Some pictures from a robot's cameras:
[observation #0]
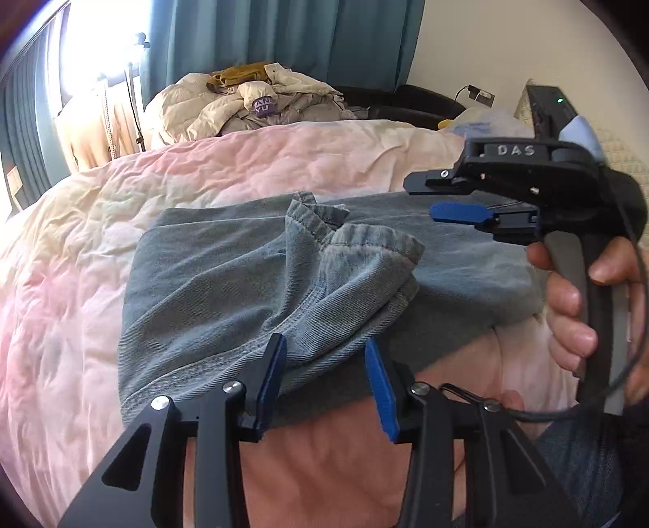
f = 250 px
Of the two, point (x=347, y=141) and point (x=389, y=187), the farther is point (x=347, y=141).
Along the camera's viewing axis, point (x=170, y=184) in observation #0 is 335mm out.
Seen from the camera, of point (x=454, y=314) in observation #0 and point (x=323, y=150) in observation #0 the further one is point (x=323, y=150) in observation #0.
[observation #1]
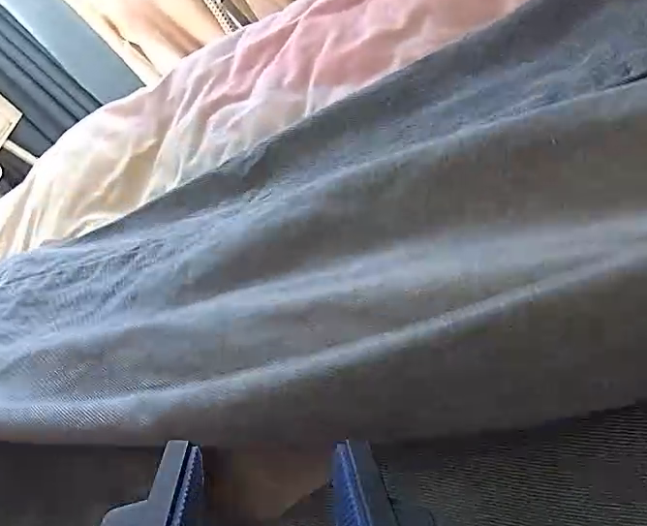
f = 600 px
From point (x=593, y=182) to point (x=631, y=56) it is 96mm.
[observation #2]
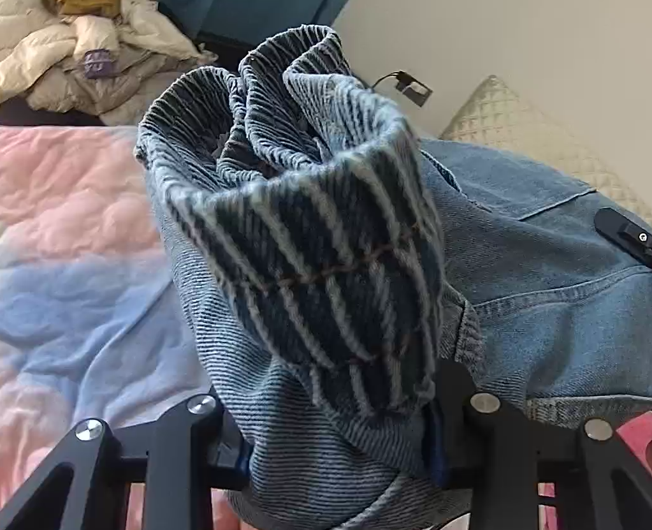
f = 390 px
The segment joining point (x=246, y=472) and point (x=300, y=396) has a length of 21mm.
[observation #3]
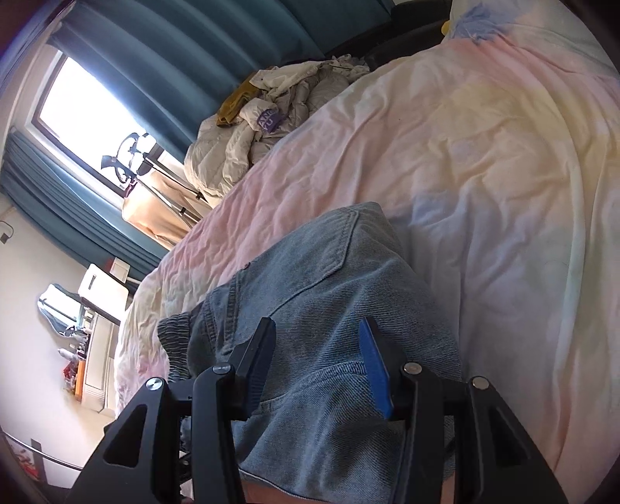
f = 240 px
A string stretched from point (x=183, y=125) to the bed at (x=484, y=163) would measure 1479mm.
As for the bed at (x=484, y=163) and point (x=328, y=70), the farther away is point (x=328, y=70).
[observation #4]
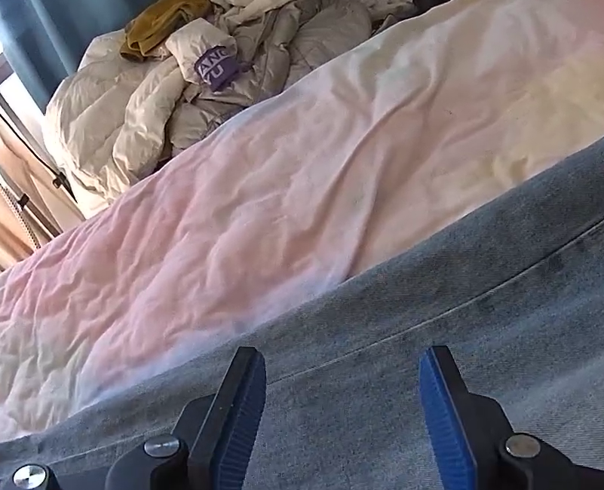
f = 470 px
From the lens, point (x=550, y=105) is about 372mm away.
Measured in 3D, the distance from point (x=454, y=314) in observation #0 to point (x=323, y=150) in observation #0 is 390mm.
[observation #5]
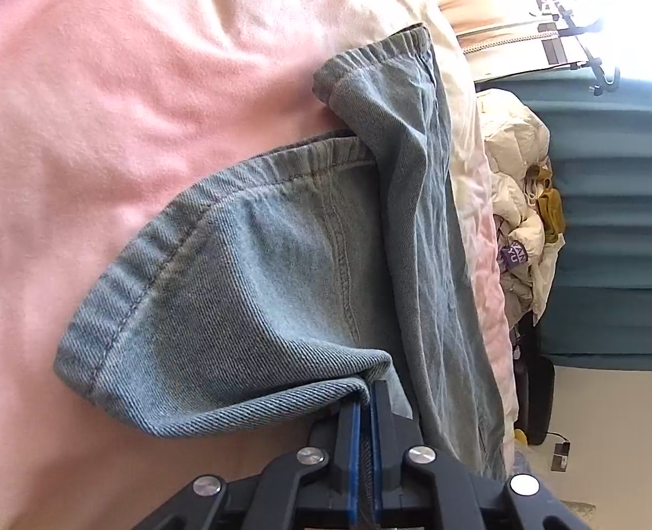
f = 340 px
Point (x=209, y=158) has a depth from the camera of 145mm.
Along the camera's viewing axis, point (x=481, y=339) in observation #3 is 153mm out.
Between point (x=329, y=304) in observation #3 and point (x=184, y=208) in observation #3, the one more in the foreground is point (x=329, y=304) in observation #3.
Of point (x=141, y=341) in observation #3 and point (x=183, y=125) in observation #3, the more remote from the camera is point (x=183, y=125) in observation #3.
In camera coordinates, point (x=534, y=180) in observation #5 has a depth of 1046mm.
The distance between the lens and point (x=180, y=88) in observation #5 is 126mm.
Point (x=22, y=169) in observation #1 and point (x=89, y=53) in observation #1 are 411mm apart.
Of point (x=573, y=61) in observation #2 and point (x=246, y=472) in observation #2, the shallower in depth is point (x=246, y=472) in observation #2.
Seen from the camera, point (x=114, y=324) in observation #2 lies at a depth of 402mm.
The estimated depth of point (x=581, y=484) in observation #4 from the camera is 65mm.
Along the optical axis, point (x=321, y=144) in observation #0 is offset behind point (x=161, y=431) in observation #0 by 402mm.
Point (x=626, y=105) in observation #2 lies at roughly 928mm from the camera.
